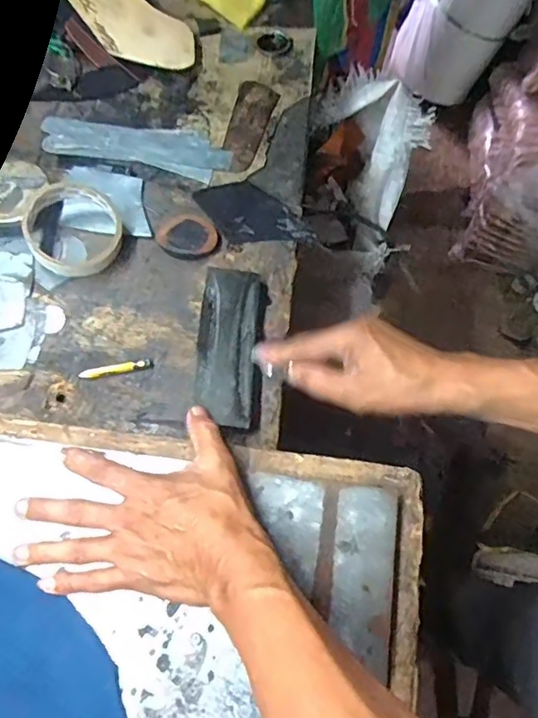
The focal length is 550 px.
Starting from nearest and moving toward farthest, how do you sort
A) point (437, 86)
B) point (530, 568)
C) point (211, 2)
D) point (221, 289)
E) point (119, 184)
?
1. point (221, 289)
2. point (119, 184)
3. point (211, 2)
4. point (530, 568)
5. point (437, 86)

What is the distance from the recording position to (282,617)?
28.2 centimetres

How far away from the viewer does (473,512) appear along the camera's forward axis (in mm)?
1367

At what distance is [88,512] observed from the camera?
14.99 inches

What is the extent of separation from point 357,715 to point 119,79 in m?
0.67

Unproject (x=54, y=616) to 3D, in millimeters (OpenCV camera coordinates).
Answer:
(-147, 175, 374)

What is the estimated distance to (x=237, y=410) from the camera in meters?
0.45

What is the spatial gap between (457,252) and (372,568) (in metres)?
1.42

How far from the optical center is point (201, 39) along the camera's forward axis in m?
0.68

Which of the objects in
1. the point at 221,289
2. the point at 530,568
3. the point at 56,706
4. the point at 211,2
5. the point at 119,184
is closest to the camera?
the point at 56,706

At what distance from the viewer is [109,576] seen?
0.37 meters

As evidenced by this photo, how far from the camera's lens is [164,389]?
467 mm

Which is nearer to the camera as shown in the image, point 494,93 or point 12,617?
point 12,617

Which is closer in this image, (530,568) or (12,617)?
(12,617)

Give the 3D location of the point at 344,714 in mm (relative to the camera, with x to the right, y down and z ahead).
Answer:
(32, 148, 229)

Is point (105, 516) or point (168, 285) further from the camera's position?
point (168, 285)

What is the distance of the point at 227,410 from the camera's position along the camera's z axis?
44.7 cm

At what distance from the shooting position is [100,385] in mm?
468

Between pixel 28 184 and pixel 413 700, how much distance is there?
535mm

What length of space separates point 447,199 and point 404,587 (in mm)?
1498

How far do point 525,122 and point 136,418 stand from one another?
149.2 centimetres

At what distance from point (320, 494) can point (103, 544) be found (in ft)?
0.51

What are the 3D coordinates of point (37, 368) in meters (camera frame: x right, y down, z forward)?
(-0.200, 0.008, 0.474)
